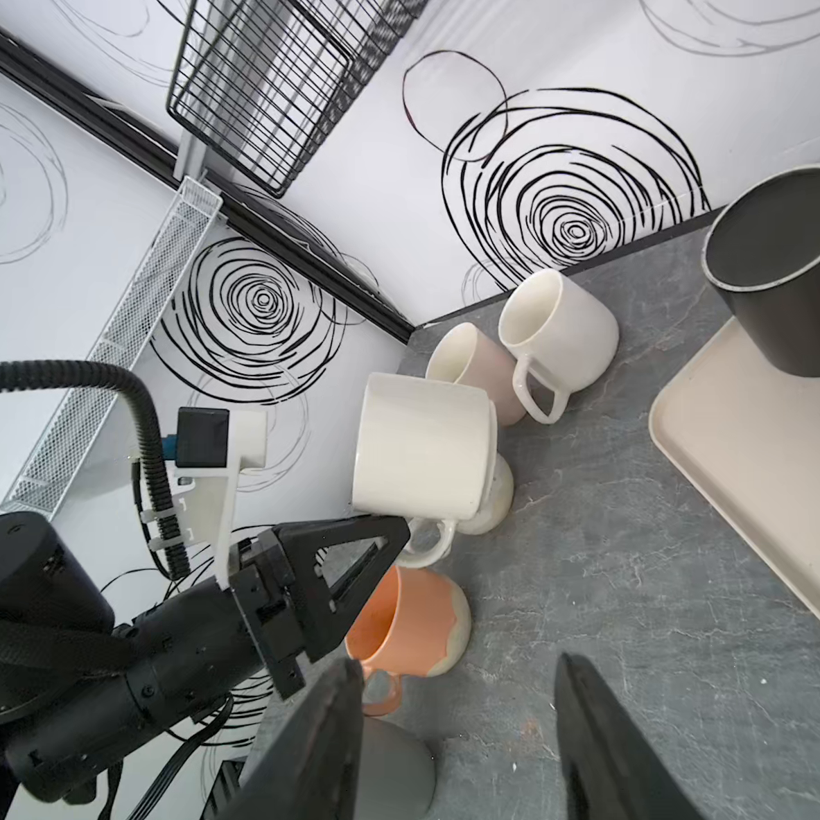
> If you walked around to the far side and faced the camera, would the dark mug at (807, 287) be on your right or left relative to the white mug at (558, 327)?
left
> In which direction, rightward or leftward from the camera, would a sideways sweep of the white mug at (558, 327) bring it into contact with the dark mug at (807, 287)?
rightward
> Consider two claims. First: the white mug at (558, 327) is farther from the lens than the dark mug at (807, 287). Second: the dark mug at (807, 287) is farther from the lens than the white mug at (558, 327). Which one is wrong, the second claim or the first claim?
the second claim
